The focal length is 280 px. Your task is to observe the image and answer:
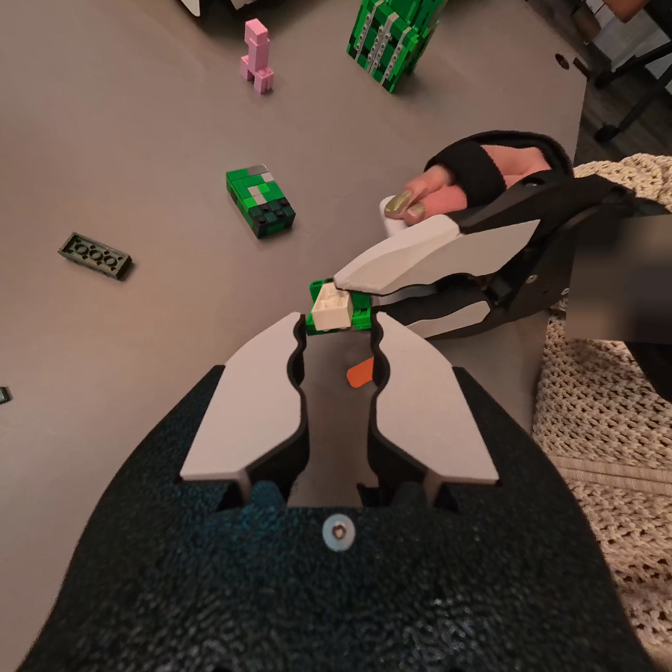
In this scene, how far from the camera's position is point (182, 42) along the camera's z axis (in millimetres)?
242

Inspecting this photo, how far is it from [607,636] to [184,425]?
0.088 metres

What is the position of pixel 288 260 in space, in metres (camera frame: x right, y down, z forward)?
(-0.039, -0.061, 0.229)

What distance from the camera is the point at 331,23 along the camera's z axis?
317 mm

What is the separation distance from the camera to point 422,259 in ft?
0.393

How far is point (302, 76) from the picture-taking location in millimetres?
282

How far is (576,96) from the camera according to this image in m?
0.500

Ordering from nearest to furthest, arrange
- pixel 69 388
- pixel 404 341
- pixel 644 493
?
pixel 404 341, pixel 69 388, pixel 644 493

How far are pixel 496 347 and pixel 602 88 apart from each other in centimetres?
349.2

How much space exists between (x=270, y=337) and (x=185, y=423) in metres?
0.043

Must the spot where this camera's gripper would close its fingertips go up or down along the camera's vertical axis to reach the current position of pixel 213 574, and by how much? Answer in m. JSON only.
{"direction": "down", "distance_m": 0.047}

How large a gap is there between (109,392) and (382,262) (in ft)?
0.567

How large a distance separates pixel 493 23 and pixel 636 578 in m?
0.721

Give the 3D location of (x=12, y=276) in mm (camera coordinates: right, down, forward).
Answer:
(-188, -35, 163)

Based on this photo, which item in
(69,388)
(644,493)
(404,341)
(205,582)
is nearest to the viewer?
(205,582)

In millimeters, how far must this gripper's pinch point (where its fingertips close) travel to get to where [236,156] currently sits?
187

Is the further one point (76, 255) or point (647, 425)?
point (647, 425)

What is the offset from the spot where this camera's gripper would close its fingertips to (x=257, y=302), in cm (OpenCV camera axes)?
(-6.0, -1.6, 6.7)

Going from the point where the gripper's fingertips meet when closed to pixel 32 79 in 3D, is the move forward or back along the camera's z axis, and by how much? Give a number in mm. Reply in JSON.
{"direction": "forward", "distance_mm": 49}

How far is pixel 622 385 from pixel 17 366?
396 mm

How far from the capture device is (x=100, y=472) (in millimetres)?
156

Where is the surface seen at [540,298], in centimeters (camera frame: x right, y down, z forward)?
(12.3, -2.3, 17.0)

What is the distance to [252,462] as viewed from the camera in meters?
0.064

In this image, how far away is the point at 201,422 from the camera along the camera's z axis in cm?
7.3

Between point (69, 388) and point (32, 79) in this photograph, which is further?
point (32, 79)

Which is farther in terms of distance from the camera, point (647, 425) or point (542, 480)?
point (647, 425)

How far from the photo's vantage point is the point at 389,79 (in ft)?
1.025
